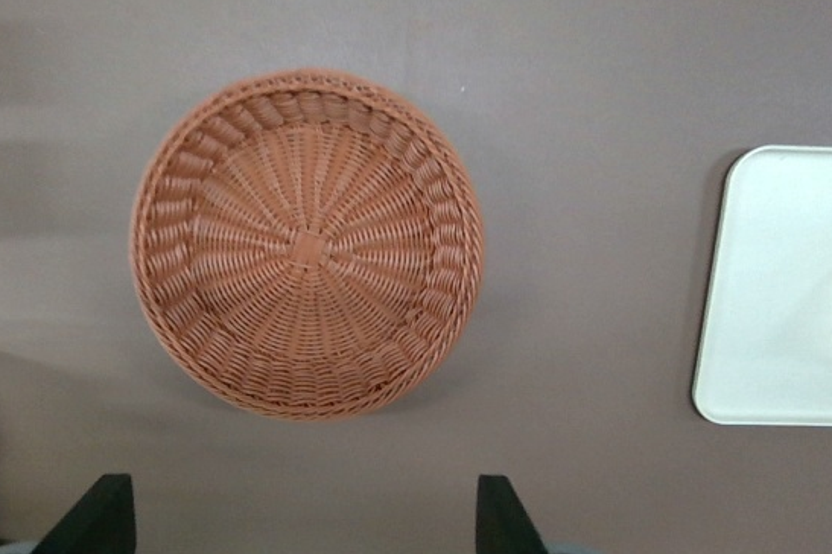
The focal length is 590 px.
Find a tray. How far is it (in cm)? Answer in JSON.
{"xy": [774, 288], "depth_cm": 55.1}
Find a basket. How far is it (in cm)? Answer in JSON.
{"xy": [308, 242], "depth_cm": 53.1}
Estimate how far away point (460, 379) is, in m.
0.567
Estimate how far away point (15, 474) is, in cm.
58.1
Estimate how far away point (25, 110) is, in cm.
51.0
